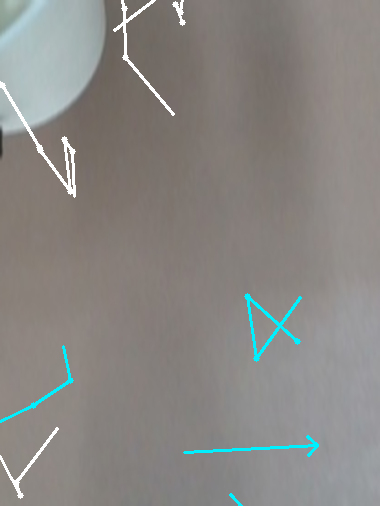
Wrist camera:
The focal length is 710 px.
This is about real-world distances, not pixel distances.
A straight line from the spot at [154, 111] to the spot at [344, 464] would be 190 mm long.
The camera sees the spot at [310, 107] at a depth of 340 mm.
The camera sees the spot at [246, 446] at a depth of 345 mm.
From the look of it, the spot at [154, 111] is 355 mm from the camera.
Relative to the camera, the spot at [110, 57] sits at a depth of 359 mm.
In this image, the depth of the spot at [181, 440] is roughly 351 mm.
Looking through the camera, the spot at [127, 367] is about 356 mm away.
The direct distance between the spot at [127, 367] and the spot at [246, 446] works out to 68 mm.
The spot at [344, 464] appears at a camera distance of 337 mm.
